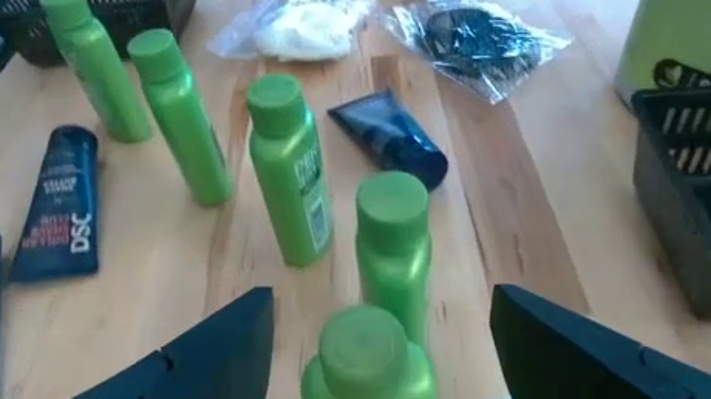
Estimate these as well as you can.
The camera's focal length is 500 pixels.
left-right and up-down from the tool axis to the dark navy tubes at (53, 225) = 17 centimeters left and 5 centimeters down.
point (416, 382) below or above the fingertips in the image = Below.
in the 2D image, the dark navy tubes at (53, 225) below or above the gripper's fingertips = Above.
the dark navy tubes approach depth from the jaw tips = 16 centimeters.
